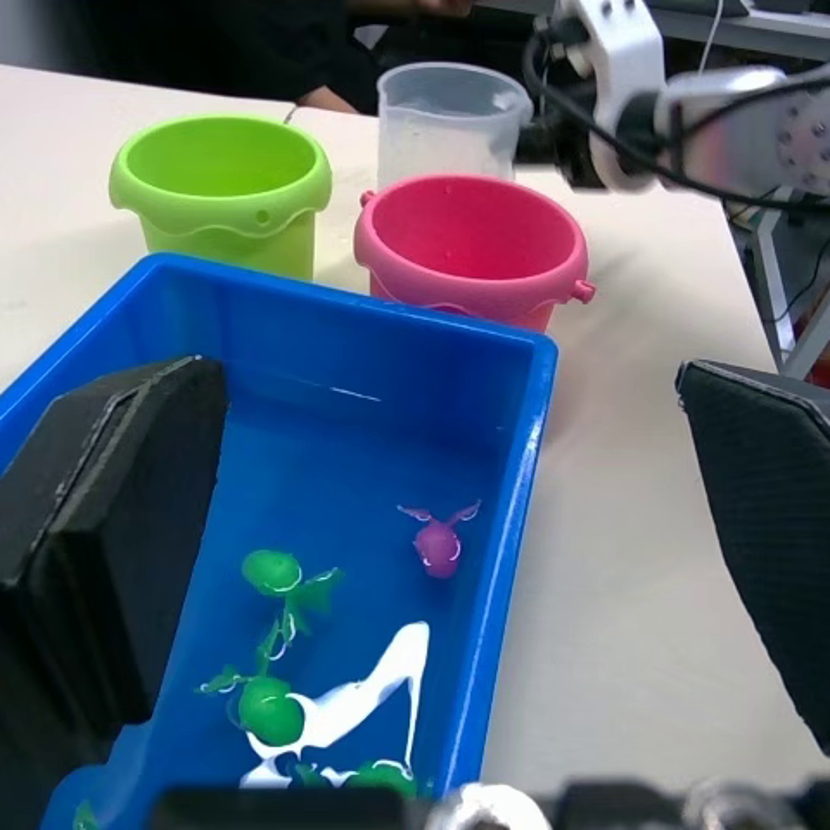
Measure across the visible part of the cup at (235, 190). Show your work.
Physical size ≈ 10.9 cm
Edge pixels: (113, 168), (324, 207)
Size in pixels = sqrt((324 - 113)^2 + (207 - 168)^2) = 215 px
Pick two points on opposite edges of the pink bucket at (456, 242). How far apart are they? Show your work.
Physical size ≈ 11.3 cm
Edge pixels: (359, 221), (587, 270)
Size in pixels = sqrt((587 - 359)^2 + (270 - 221)^2) = 233 px
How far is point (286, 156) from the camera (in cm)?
40.6
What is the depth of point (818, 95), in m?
0.325
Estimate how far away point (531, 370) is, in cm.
28.1
